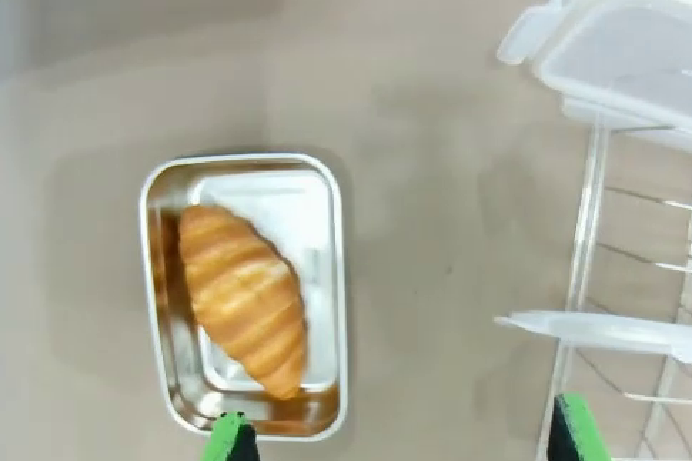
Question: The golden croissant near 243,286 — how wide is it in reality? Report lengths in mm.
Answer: 72 mm, roughly.

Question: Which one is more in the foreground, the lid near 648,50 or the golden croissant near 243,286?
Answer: The lid, by the look of it.

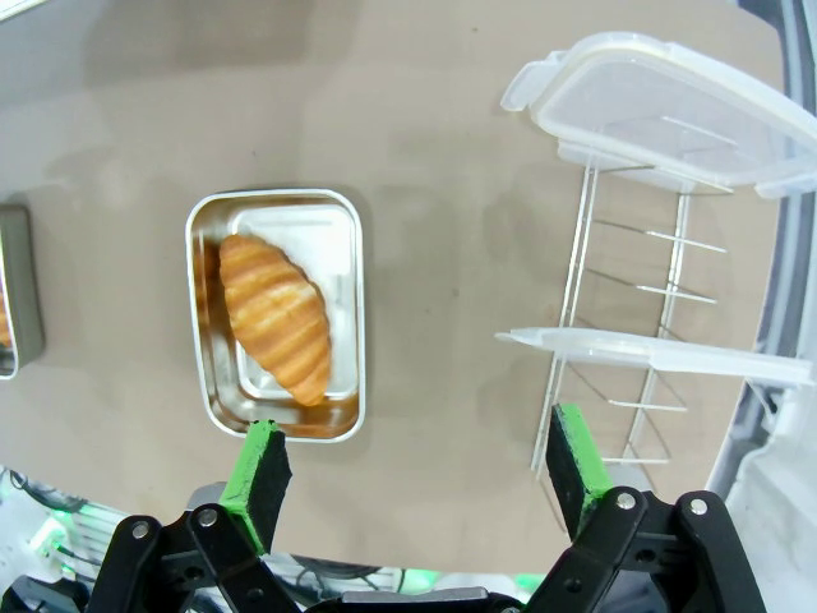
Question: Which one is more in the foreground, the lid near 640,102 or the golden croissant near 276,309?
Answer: The lid, by the look of it.

